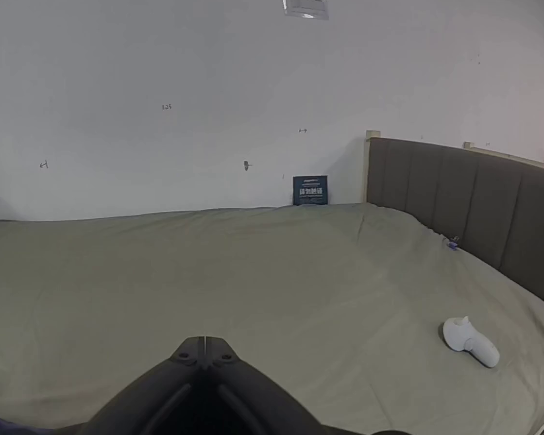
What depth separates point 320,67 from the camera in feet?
3.841

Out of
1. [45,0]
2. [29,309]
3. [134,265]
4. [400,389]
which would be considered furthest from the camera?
[45,0]

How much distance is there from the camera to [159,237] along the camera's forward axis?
0.837m

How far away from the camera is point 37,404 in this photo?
223 millimetres

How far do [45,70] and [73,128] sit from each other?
33.8 cm

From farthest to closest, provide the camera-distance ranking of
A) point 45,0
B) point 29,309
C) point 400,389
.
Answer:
1. point 45,0
2. point 29,309
3. point 400,389

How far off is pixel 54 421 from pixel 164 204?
1042 mm

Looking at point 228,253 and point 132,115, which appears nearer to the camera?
point 228,253

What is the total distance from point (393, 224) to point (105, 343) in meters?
0.910

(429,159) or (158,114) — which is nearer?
(429,159)

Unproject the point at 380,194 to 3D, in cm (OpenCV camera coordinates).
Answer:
(48.0, -9.9, 117.4)

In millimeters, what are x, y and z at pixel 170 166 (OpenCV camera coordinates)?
(-437, -226, 1135)

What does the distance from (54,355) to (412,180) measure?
114.1cm

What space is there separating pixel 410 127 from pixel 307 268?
1.146 meters

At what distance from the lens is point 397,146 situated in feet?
3.397

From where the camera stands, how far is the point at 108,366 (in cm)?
33.0

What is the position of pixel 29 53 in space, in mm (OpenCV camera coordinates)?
(-1084, -811, 788)

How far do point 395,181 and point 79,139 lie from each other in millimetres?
1366

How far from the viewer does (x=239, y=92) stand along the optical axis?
1119 millimetres

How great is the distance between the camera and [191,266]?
664 mm

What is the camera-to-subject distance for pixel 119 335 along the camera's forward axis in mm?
399

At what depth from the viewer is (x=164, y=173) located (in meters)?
1.137

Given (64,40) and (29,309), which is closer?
(29,309)
